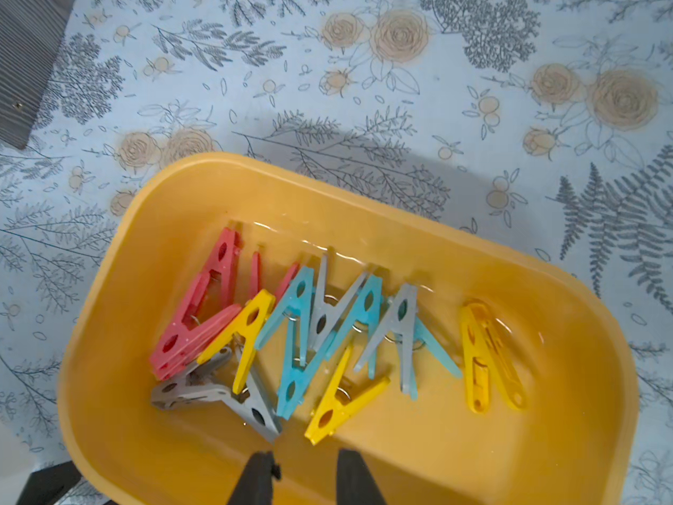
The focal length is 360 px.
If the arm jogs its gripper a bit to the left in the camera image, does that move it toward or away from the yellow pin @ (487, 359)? Away from.
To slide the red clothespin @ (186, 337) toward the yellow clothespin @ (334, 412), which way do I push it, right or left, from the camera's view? Right.
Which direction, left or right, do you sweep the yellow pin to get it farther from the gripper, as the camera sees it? Right.
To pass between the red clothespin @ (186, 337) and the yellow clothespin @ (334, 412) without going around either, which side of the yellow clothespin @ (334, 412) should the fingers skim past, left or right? Left.
